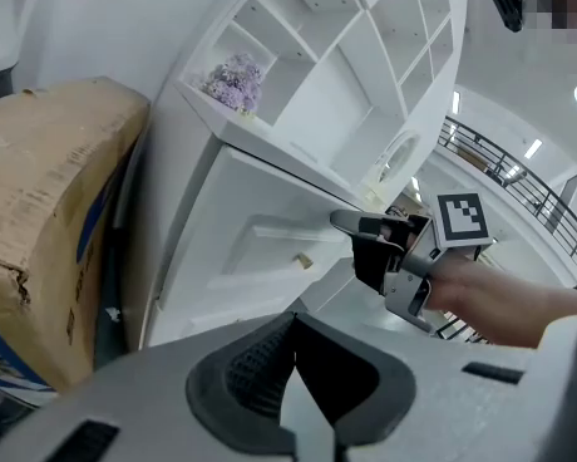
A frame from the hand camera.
**Question:** How far is the point at column 445, row 264 from where the picture was taken? I need it in centimetres.
**Answer:** 16.0 cm

**Question:** depth from camera for the point at column 240, row 58
I need it in centimetres.
**Answer:** 30.6 cm

**Question:** The point at column 380, row 225 is less than 38 cm from camera, true? Write 1 for yes and 0 for no.
**Answer:** 1

**Question:** The point at column 266, row 165 or the point at column 338, row 60, which one's closer?
**Answer:** the point at column 266, row 165

**Question:** Now determine: the point at column 151, row 234 or the point at column 366, row 155, which is farther from the camera?
**Answer:** the point at column 366, row 155

**Question:** Calculate the distance from the point at column 380, row 225 to the point at column 151, row 234. I need it in centimetres.
**Answer:** 29.1 cm

